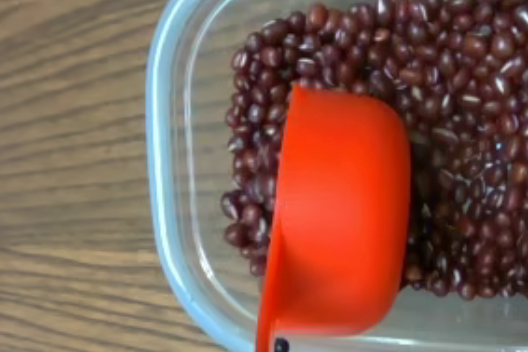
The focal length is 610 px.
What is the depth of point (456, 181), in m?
0.178
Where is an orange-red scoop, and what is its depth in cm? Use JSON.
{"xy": [338, 228], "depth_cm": 12.8}
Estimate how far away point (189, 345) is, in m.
0.261
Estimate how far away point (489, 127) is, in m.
0.175
